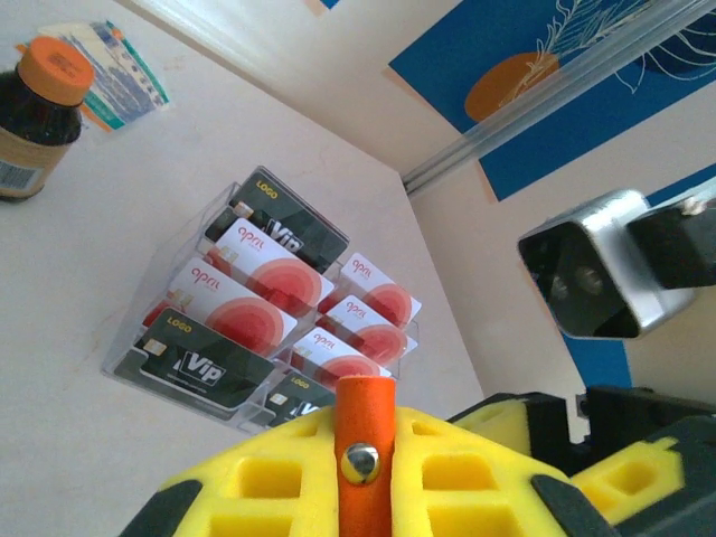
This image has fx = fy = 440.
**Question:** Which sits in front relative to the camera, the credit cards @ (263, 313) or the patterned packet @ (112, 67)? Format: JSON
**Answer:** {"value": "credit cards"}

**Question:** How much distance separates the camera from the small brown bottle @ (39, 106) in metres? Format: JSON
**Answer:** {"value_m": 0.216}

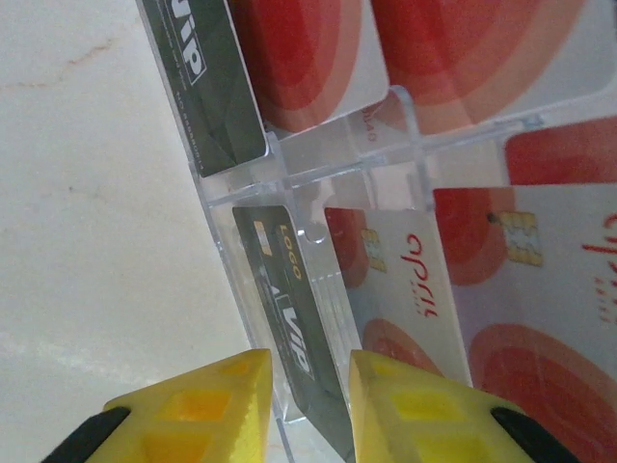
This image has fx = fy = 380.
**Question:** Which sits in front relative to the camera, the surface at (17, 260) or the surface at (174, 393)? Format: JSON
**Answer:** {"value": "surface at (174, 393)"}

**Question:** How much distance separates the camera from the surface at (143, 353) in metres? Format: JSON
**Answer:** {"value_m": 0.148}

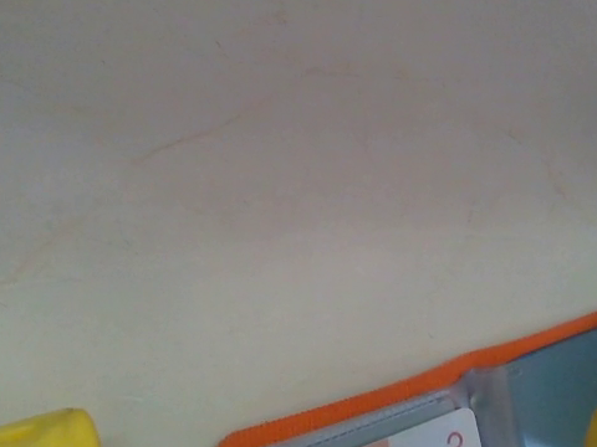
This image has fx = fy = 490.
**Question:** How much distance separates the camera from the surface at (305, 345) in metres? Format: JSON
**Answer:** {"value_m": 0.123}

